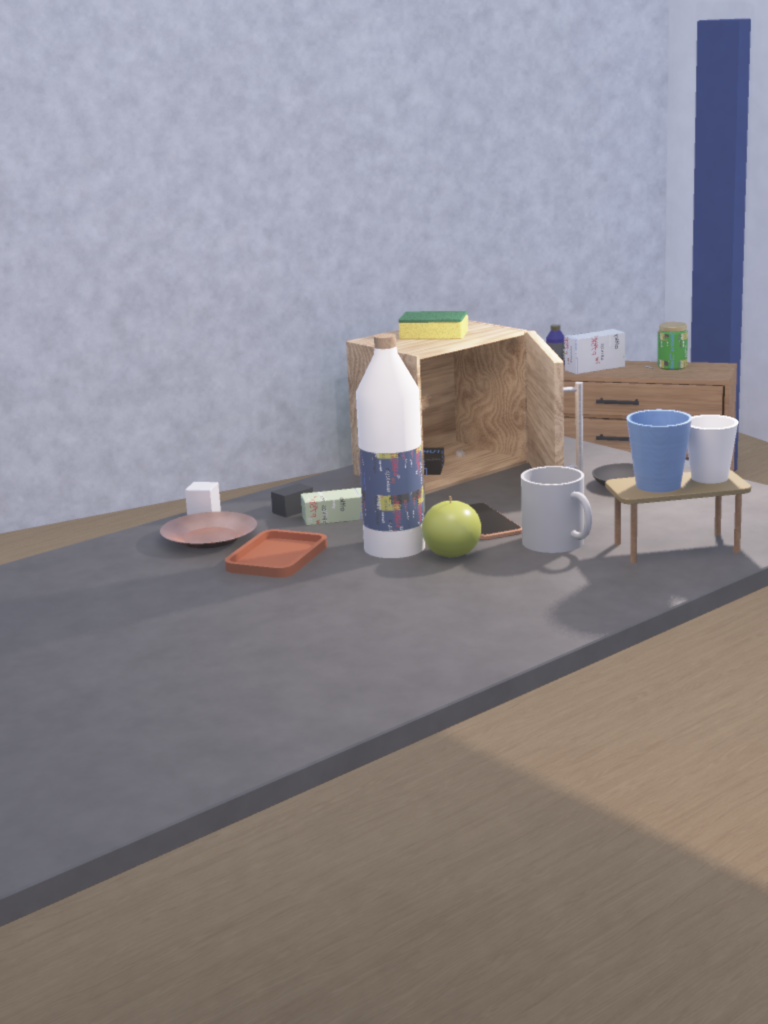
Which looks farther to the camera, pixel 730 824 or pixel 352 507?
pixel 730 824

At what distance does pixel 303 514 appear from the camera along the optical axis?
228.9 cm

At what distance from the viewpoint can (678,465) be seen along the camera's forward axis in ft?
6.646

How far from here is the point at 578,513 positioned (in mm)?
2100

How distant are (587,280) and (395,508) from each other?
12.201 ft

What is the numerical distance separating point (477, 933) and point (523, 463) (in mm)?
837

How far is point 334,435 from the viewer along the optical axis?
5.308 metres

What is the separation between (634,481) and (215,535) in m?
0.624

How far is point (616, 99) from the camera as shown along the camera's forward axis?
5.473m

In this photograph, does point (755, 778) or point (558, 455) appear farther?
point (755, 778)

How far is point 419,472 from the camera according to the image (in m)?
2.099

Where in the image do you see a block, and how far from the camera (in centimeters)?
[289,499], 230.2 centimeters

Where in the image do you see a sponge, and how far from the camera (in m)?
(433, 325), 2.412 m

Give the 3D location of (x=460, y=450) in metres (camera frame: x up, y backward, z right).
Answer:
(0.107, -2.591, 0.133)

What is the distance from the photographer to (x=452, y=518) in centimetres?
206.4

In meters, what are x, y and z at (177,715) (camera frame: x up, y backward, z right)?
(-0.227, -1.666, -0.231)

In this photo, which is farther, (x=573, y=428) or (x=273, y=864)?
(x=573, y=428)

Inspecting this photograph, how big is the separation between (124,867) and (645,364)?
3179mm

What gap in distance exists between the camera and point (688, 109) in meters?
5.480
